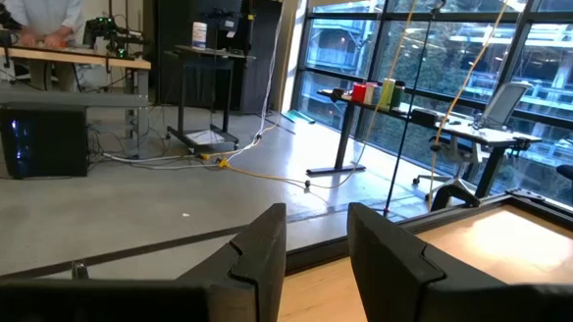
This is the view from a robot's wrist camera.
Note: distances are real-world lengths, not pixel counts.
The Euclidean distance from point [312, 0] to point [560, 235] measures 13.9 ft.
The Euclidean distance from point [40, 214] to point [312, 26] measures 12.9 ft.
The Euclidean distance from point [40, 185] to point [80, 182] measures 0.8 ft.
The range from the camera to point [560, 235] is 2.0 ft.
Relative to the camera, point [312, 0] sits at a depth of 13.7 ft.
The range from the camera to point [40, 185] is 7.1 ft.
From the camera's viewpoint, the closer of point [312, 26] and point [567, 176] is point [567, 176].
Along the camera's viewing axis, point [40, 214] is 6.1 ft out.
